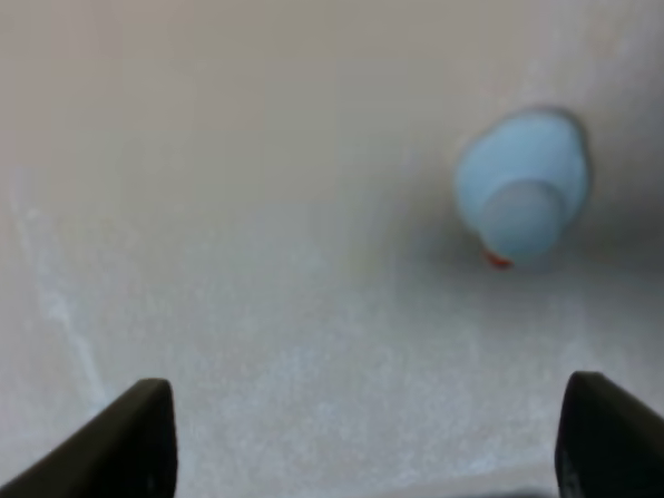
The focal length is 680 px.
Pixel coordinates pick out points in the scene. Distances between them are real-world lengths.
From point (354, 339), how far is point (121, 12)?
15.2 cm

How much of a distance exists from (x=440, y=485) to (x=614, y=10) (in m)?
0.21

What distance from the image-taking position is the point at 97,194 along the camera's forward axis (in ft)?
0.86

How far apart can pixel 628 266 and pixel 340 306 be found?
0.12 metres

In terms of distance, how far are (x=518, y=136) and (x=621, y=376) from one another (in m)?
0.12

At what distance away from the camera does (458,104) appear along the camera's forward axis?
24.7 cm

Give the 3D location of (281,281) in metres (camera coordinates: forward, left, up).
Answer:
(0.274, 0.021, -0.013)

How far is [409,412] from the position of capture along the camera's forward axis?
11.67 inches

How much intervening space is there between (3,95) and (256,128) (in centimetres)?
9.2

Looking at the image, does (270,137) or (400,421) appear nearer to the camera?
(270,137)

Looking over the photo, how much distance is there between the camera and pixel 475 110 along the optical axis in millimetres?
247

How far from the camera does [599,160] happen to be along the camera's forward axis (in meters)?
0.25

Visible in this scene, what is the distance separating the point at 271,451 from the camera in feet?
1.00

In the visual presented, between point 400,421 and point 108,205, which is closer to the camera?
point 108,205

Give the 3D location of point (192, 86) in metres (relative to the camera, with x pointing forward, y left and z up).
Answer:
(0.246, 0.051, 0.059)

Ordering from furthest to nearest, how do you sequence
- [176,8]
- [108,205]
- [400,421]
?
[400,421], [108,205], [176,8]

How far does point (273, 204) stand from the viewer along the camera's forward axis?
26.2 centimetres

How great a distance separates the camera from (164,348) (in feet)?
0.94

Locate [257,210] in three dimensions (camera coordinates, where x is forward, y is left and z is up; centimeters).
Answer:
(26.3, 2.9, 1.5)

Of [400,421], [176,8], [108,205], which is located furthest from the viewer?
[400,421]

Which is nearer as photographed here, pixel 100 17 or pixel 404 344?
pixel 100 17

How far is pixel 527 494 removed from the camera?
1.019ft

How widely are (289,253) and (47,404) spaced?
0.423 feet
